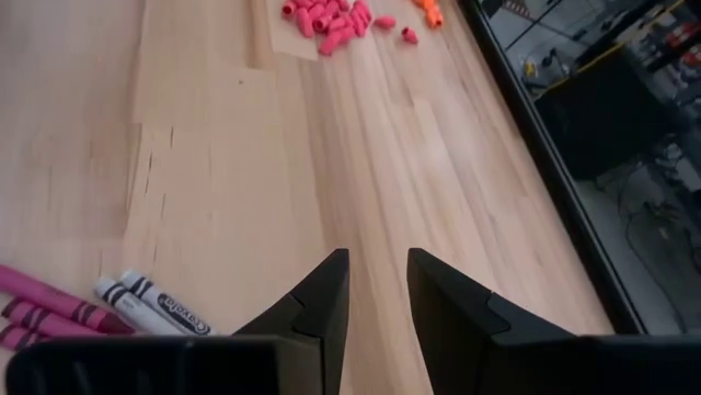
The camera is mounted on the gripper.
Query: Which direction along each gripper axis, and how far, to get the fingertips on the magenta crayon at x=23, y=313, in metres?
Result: Left 0.142 metres, then down 0.037 metres, then forward 0.021 metres
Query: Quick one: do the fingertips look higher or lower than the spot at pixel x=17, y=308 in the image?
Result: Higher
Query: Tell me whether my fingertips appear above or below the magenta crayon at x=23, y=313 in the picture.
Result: Above
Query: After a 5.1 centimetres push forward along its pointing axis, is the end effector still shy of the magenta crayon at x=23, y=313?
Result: Nope
